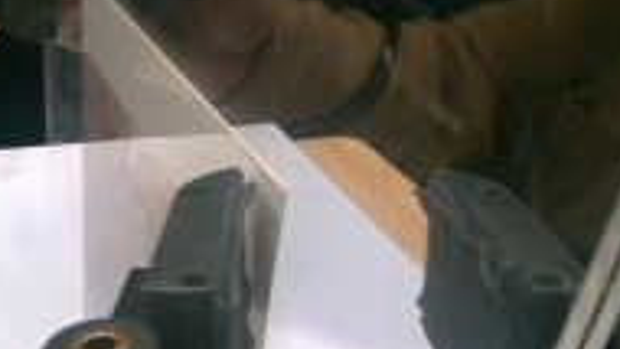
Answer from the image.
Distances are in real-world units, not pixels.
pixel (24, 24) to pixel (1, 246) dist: 297mm
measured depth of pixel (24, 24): 220mm
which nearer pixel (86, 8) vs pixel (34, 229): pixel (86, 8)
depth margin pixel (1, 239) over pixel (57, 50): 254mm
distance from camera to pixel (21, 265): 459mm
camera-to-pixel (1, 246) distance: 474mm
